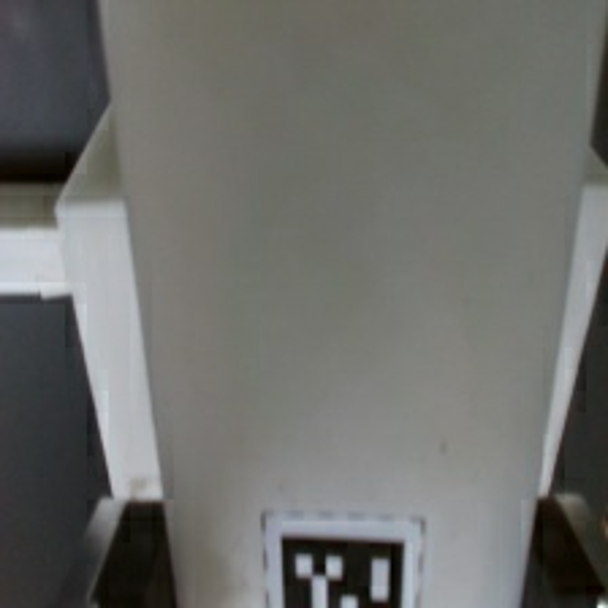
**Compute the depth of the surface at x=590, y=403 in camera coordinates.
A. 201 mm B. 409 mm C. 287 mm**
C

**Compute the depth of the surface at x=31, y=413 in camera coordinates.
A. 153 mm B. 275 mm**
B

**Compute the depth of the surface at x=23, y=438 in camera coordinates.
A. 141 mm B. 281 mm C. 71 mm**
B

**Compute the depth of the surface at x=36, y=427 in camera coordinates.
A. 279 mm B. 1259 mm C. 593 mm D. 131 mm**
A

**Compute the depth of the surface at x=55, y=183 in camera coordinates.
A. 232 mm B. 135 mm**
A

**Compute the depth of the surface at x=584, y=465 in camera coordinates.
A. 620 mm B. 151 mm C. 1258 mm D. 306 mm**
D

